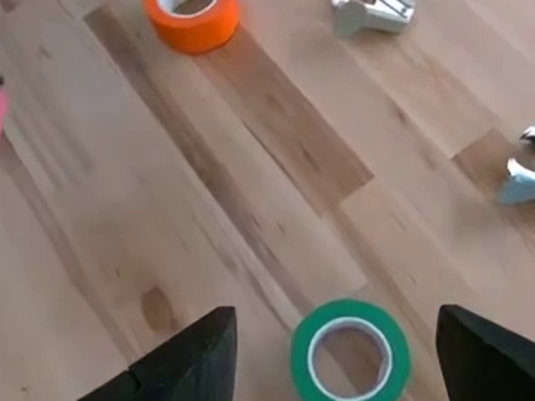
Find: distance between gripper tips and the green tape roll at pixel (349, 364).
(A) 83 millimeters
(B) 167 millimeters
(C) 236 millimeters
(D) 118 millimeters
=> B
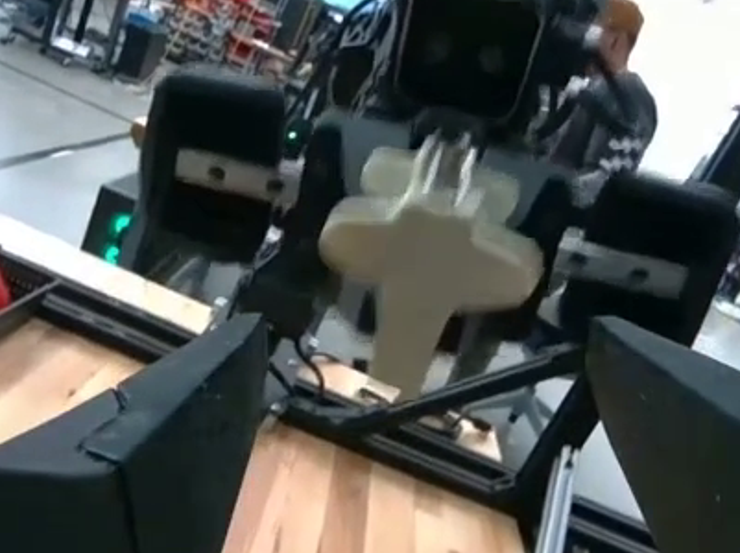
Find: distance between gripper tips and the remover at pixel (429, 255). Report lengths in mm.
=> 18 millimeters
